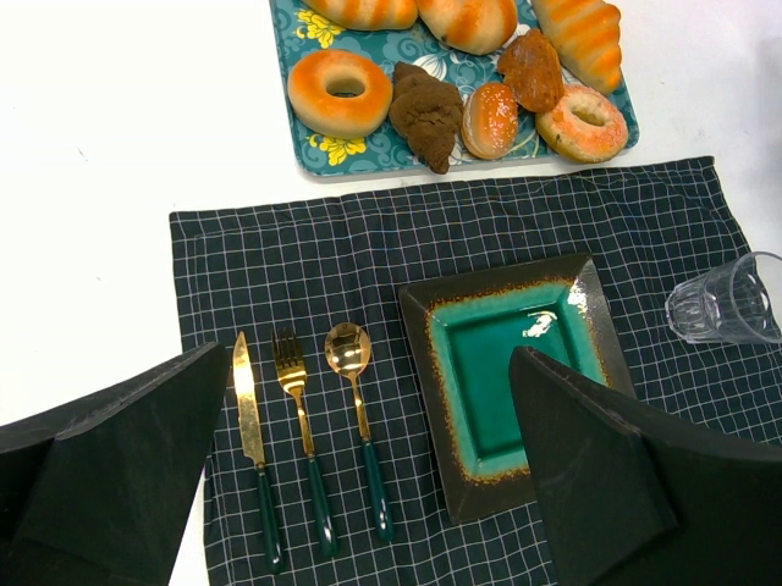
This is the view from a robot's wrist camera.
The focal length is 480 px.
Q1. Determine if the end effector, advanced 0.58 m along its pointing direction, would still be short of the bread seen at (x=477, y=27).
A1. nope

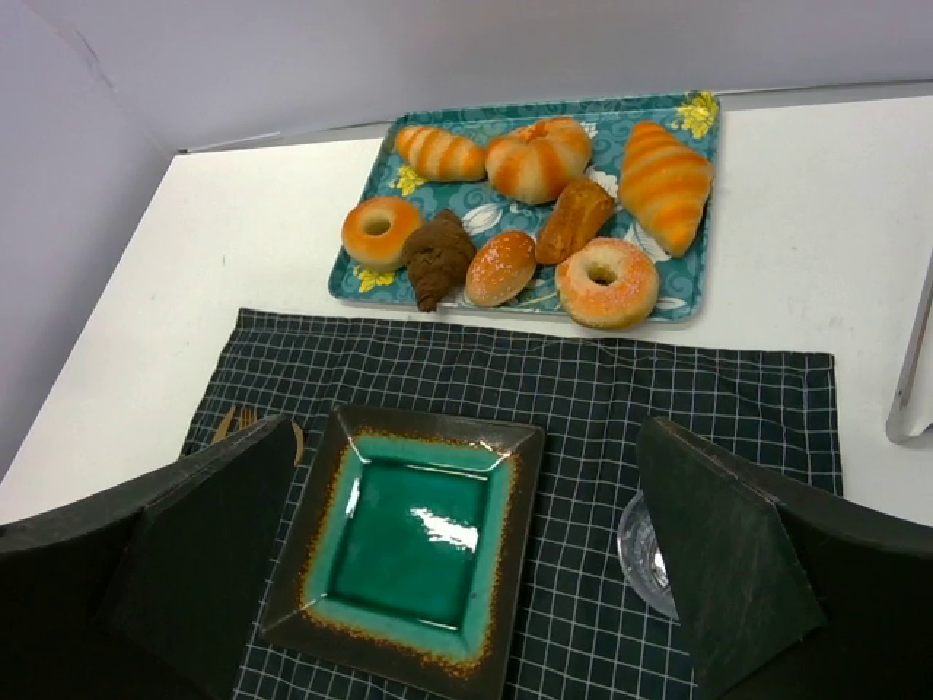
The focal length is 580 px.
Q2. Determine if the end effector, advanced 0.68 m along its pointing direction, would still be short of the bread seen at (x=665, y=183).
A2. nope

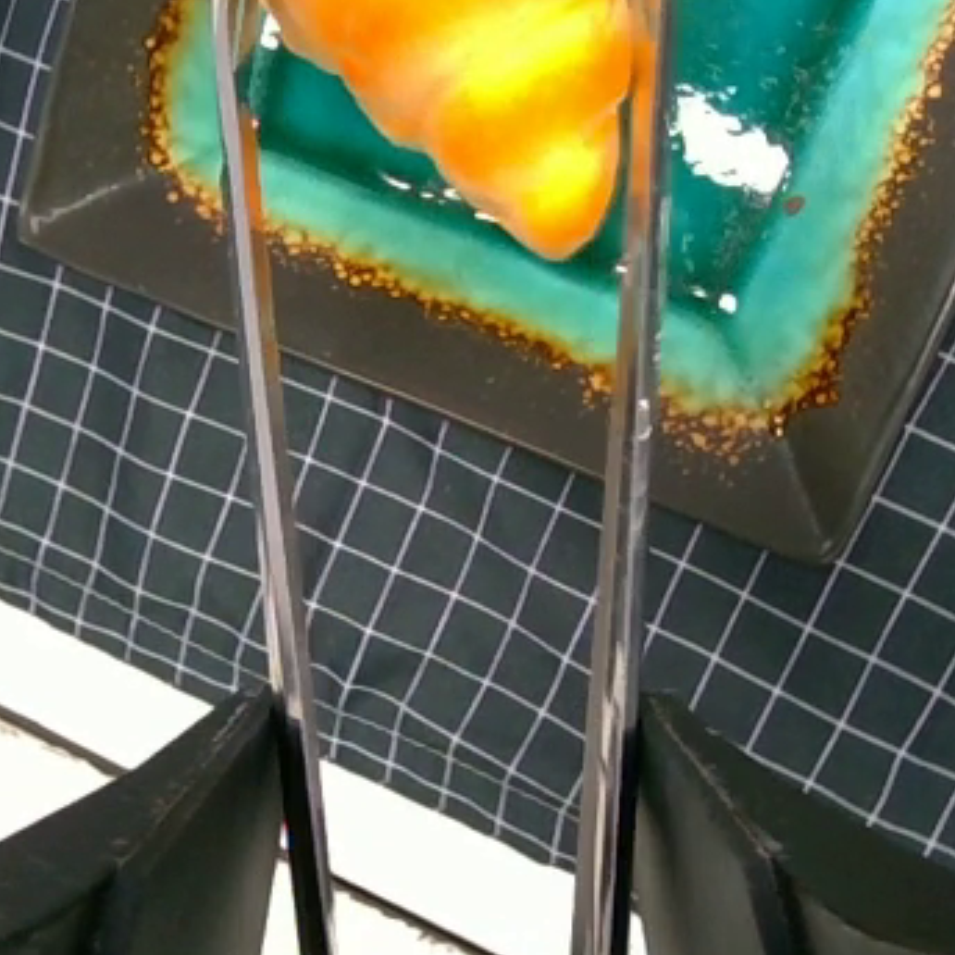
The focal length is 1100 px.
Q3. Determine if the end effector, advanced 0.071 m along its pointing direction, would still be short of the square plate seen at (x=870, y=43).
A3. yep

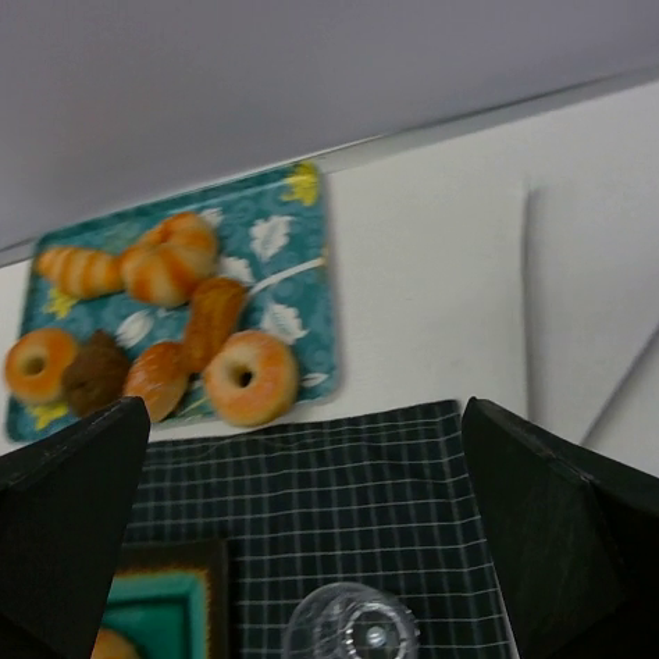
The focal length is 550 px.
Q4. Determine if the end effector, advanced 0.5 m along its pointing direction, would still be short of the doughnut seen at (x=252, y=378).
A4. nope

